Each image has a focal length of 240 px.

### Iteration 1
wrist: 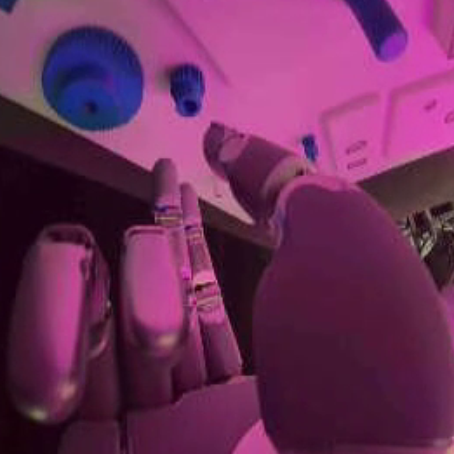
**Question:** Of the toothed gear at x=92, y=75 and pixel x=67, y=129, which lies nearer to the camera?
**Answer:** toothed gear at x=92, y=75

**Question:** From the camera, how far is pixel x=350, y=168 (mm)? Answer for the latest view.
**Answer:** 257

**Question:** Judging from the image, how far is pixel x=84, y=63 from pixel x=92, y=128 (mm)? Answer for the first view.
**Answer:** 37


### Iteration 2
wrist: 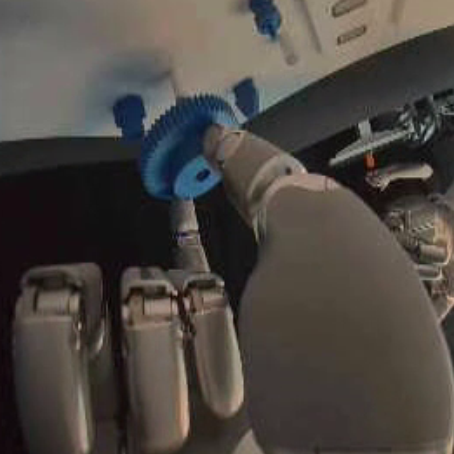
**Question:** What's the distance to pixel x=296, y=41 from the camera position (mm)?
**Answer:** 146

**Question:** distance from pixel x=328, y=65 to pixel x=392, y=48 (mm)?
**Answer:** 74

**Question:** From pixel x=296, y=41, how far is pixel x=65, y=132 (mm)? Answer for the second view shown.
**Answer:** 174

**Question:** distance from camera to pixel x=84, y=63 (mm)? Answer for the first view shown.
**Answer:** 101

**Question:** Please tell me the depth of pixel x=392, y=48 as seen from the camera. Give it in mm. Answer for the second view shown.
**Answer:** 174

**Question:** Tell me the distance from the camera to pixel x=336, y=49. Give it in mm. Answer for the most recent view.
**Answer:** 158

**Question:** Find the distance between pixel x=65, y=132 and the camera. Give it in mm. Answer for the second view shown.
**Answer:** 142

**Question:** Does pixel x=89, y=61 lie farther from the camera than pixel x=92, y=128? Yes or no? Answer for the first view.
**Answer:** no

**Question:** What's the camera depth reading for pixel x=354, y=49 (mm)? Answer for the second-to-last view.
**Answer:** 118

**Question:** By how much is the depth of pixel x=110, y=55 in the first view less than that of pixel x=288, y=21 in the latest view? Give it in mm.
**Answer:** 21

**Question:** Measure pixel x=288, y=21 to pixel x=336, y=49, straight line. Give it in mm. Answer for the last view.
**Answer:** 62

